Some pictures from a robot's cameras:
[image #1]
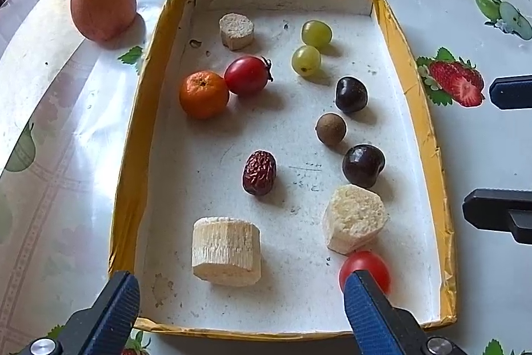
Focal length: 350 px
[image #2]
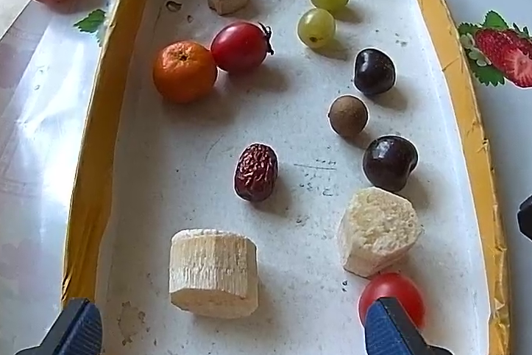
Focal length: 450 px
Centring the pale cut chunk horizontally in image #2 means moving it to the left.
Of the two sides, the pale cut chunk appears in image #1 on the right.
